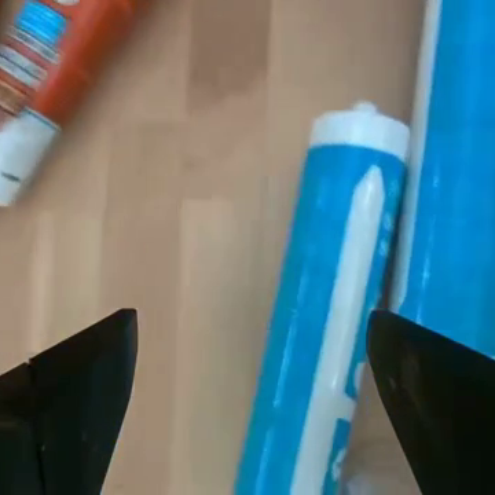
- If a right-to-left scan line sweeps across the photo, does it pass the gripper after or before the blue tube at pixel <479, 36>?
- after
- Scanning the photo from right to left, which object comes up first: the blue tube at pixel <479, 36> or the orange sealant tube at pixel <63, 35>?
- the blue tube
